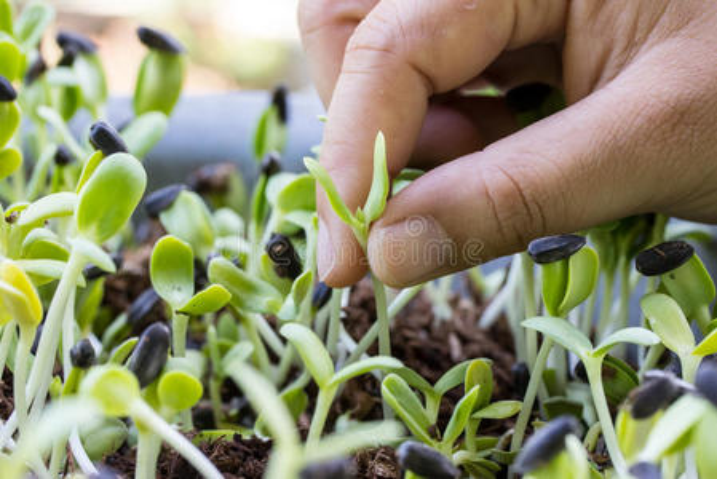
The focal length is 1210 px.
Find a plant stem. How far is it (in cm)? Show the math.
Position in the image: (53, 329)
Endpoints: (32, 396), (77, 251)
Span in the image = √((77 - 32)² + (396 - 251)²) = 152 px
Physical span ≈ 2.6 cm
Depth = focal length × physical span / span in the image = 1210 × 2.6 / 152 = 20.7 cm
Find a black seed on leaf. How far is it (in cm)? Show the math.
Position in the image: (150, 353)
Endpoints: (139, 385), (162, 323)
Span in the image = √((162 - 139)² + (385 - 323)²) = 66 px
Physical span ≈ 1.1 cm
Depth = focal length × physical span / span in the image = 1210 × 1.1 / 66 = 20.2 cm
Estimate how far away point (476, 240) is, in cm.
23.0
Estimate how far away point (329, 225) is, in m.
0.24
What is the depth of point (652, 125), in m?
0.23
